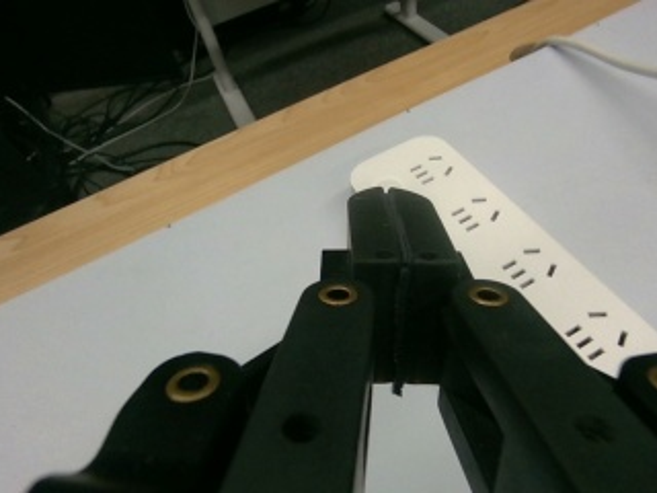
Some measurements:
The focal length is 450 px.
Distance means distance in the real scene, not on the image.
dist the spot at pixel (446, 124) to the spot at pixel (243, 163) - 6.7 inches.
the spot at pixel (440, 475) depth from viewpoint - 7.7 inches.
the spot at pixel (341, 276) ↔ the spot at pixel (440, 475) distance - 5.9 inches.
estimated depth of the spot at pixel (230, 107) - 65.2 inches.
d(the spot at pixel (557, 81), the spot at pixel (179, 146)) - 57.2 inches.
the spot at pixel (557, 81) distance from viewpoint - 13.6 inches.
